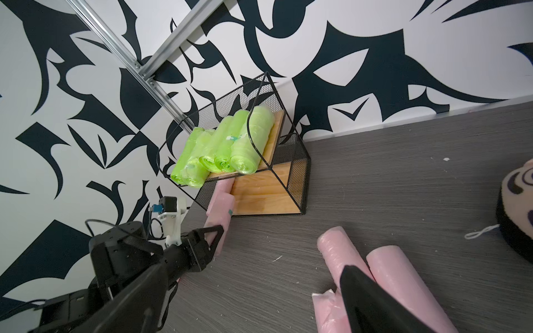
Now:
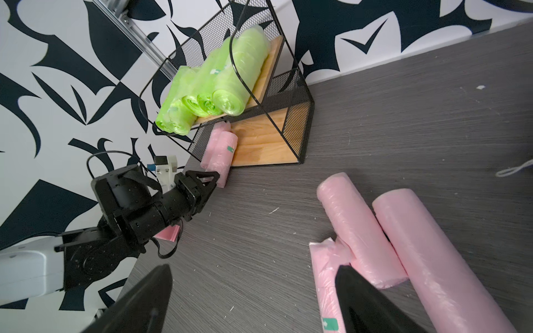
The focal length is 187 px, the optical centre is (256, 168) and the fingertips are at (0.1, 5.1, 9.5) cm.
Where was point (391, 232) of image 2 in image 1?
[384, 285]
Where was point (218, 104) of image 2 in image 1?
[234, 166]
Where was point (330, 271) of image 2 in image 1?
[332, 322]
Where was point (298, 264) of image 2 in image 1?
[302, 315]
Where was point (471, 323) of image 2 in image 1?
out of view
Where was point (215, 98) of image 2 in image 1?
[232, 161]
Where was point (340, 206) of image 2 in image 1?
[338, 258]
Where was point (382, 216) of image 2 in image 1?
[375, 269]
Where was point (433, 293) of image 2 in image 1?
out of view
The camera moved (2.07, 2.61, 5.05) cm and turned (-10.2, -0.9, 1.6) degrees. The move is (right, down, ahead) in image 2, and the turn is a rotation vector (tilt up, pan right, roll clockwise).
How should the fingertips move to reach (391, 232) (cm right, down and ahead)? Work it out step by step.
Match in image 1: (384, 285)
Lens distortion: small, but non-square pixels can throw off triangulation
Depth ≈ 21.5 cm
Right of the camera ≈ 15.6 cm
Down from the camera ≈ 6.9 cm
Offset = (right, down, depth) - fingertips = (15.6, 6.9, 21.5) - (0.1, 5.1, 9.5) = (15.5, 1.8, 12.0) cm
If I closed now, would that point be between the fingertips? no
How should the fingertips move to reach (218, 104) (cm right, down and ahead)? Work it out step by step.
Match in image 1: (234, 166)
Lens distortion: small, but non-square pixels can throw off triangulation
Depth ≈ 28.2 cm
Right of the camera ≈ -5.7 cm
Down from the camera ≈ -8.9 cm
Offset = (right, down, depth) - fingertips = (-5.7, -8.9, 28.2) - (0.1, 5.1, 9.5) = (-5.8, -14.0, 18.7) cm
If I closed now, would that point be between the fingertips? no
